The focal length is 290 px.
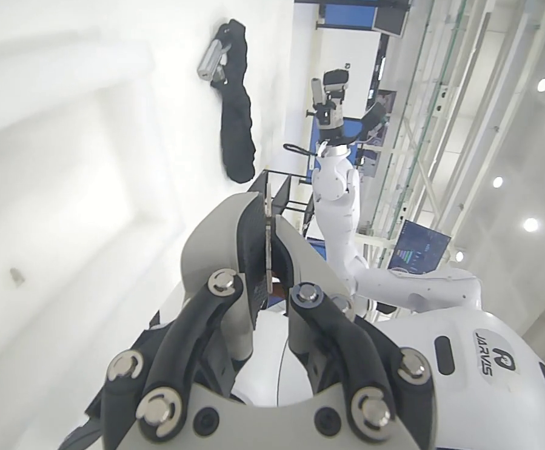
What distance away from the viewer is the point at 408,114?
5.040 metres

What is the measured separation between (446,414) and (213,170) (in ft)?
1.527

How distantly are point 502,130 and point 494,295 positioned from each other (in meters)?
2.585

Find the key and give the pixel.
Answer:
(267, 259)

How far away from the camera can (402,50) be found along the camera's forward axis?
15.121 ft

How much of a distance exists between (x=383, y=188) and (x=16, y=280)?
6.145 metres

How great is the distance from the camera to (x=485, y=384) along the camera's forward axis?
0.380 meters

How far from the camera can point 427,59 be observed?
455.4 centimetres

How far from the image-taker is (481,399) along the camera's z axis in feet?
1.219

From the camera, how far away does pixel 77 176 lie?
0.192 m

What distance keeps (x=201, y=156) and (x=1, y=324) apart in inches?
11.02

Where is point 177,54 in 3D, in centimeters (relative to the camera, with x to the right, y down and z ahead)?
(-9.9, -17.7, 28.8)

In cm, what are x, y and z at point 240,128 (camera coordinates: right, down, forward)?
(-4.8, -14.6, 43.3)

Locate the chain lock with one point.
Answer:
[238,125]

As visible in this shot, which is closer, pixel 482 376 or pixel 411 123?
pixel 482 376

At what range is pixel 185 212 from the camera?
0.380 meters

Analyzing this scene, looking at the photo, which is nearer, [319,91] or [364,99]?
[319,91]

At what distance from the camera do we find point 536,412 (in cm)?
35.7

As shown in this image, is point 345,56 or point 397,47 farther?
point 397,47
